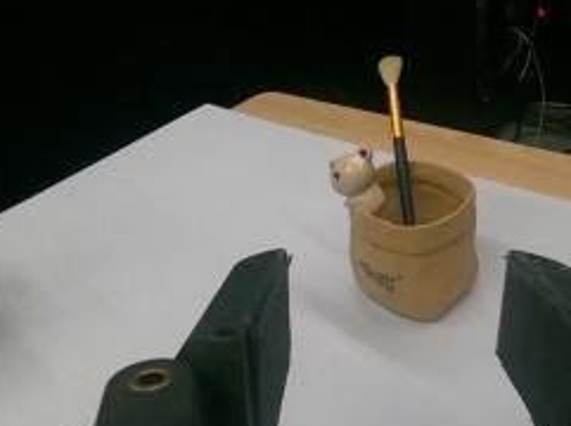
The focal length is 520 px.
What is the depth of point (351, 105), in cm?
165.4
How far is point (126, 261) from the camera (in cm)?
44.2
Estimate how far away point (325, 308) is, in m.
0.36
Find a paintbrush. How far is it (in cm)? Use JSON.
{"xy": [389, 67], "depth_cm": 33.1}
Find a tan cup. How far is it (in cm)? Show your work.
Location: (413, 263)
Opposite edges: (352, 243), (473, 239)
Size in pixels = √((473 − 352)² + (243 − 239)²) = 121 px
Real size ≈ 7.4 cm
Distance = focal length × real size / size in pixels = 520 × 7.4 / 121 = 31.8 cm
